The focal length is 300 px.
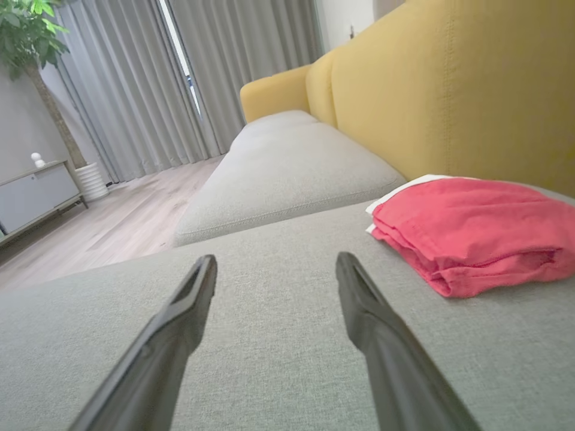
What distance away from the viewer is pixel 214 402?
0.19 m

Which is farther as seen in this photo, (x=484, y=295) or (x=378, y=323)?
(x=484, y=295)

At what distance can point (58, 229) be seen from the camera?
2332mm

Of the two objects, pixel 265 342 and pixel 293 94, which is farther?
pixel 293 94

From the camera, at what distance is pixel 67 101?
11.053 ft

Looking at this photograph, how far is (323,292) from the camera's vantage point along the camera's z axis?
27.4cm

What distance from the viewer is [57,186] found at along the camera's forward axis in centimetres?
248.6

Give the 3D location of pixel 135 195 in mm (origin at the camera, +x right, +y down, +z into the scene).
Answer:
(-1489, -197, 2823)

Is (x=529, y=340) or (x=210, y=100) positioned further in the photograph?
(x=210, y=100)

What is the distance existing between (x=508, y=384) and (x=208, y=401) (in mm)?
193

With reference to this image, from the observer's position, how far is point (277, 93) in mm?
2669

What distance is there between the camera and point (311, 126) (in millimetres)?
1400

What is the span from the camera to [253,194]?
690mm

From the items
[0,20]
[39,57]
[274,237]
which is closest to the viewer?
[274,237]

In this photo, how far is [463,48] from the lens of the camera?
0.50 meters

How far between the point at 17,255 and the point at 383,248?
263.0 cm

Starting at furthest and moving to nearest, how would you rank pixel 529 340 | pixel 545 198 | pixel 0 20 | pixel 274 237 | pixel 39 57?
pixel 39 57, pixel 0 20, pixel 274 237, pixel 545 198, pixel 529 340

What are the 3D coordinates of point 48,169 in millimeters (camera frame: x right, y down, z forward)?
(-2058, -405, 2431)

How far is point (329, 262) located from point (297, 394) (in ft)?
0.49

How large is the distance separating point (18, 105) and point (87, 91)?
861 mm

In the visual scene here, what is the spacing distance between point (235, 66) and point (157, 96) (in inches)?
38.23

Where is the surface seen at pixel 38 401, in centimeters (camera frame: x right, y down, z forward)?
(-21.3, 15.9, 22.2)

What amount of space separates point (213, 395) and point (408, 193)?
0.28 metres
